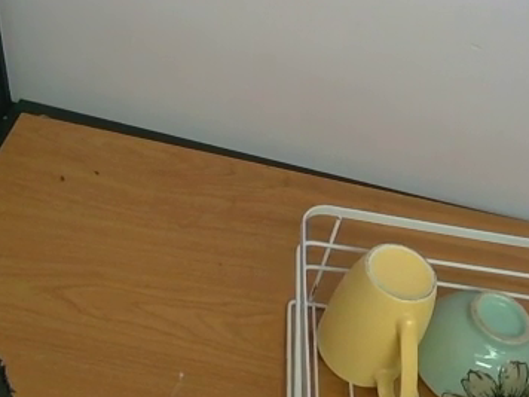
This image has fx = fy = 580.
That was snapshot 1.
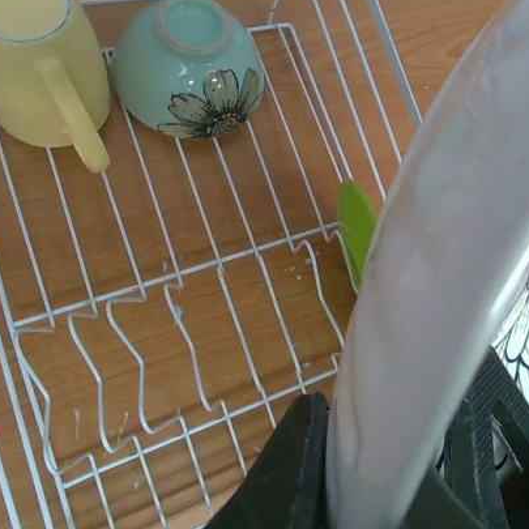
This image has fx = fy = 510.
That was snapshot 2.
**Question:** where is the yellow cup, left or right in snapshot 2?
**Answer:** left

